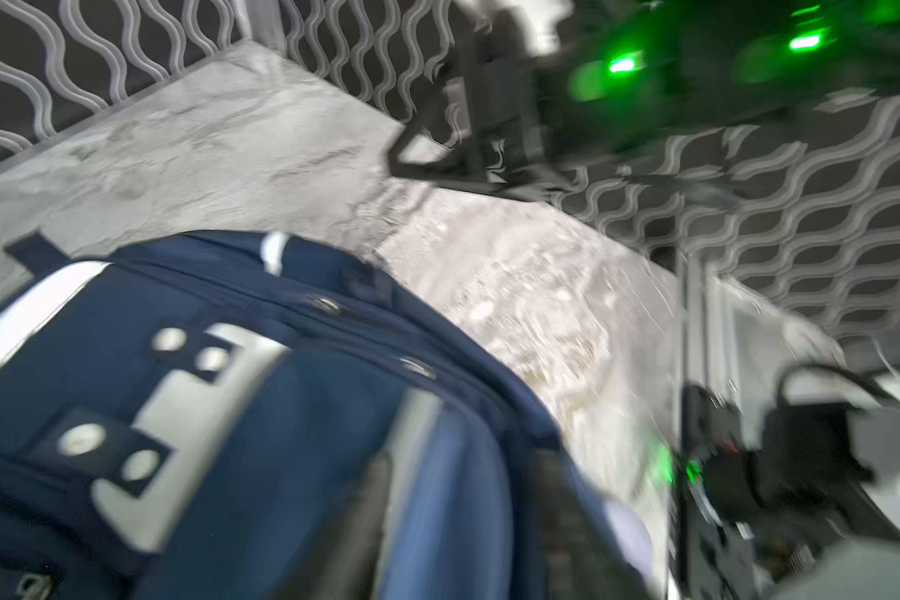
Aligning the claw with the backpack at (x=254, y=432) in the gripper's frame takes 12.2cm left and 6.9cm down.
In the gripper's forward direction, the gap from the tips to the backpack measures 7.6cm.
